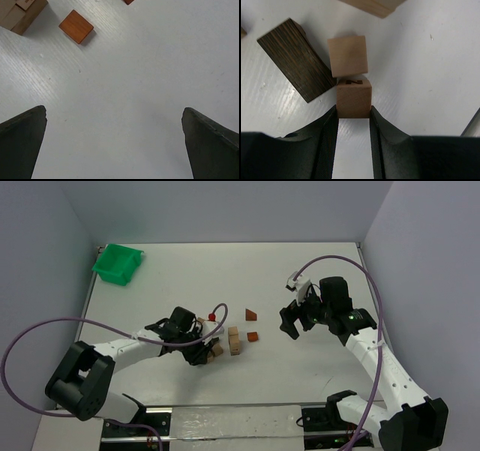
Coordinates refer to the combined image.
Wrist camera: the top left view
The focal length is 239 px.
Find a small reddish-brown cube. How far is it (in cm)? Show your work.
Pixel: (76, 27)
Endpoints: (66, 17), (86, 36)
Apparent size = sqrt((86 - 66)**2 + (36 - 17)**2) = 28 px
True size ~ 3.5 cm
Depth = focal length * true size / apparent size = 239 * 3.5 / 28 = 29.9 cm
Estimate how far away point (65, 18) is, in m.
0.304
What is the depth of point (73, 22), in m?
0.303
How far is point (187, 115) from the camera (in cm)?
13.9
